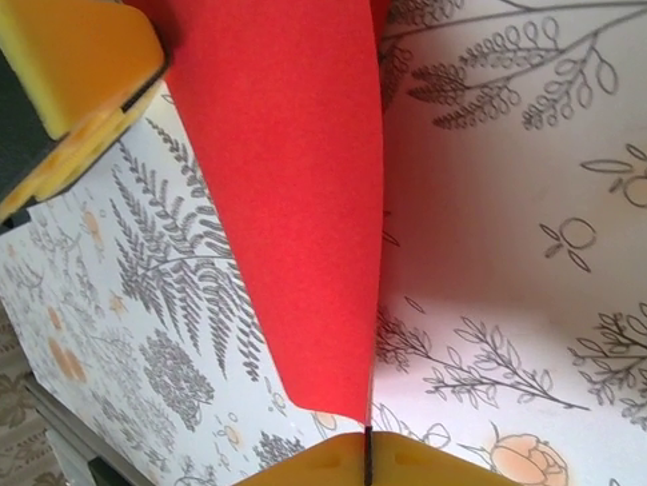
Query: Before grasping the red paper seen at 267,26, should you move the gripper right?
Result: no
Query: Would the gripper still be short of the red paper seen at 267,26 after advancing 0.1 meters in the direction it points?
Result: no
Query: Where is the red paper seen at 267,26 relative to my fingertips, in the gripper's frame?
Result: 0.021 meters to the left, then 0.070 meters up, then 0.052 meters forward
